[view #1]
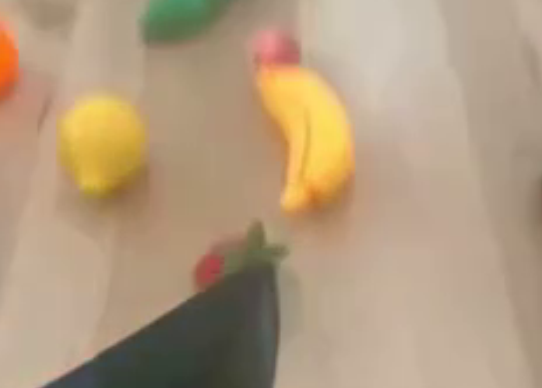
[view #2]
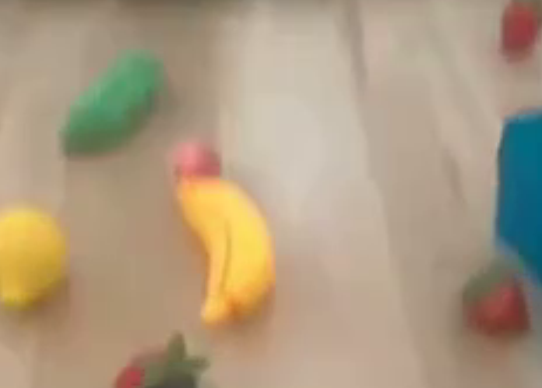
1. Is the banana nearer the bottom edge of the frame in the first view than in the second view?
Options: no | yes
no
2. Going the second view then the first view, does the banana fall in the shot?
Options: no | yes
no
